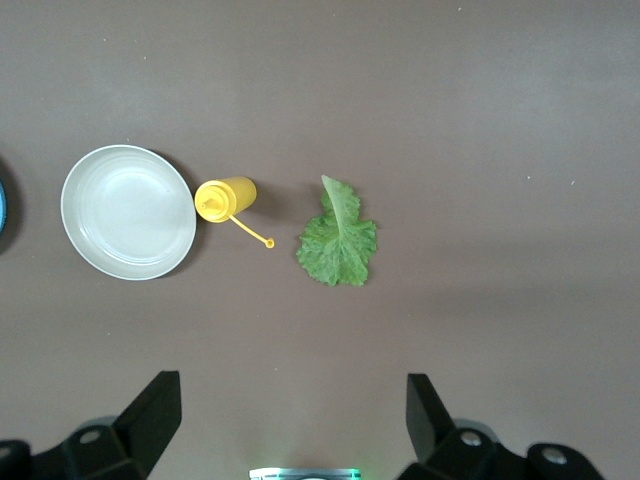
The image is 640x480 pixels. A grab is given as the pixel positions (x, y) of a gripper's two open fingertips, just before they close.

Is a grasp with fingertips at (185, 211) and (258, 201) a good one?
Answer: Yes

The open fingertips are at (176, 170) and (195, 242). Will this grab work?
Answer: No

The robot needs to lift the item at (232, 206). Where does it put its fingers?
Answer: [[213, 168], [228, 230]]

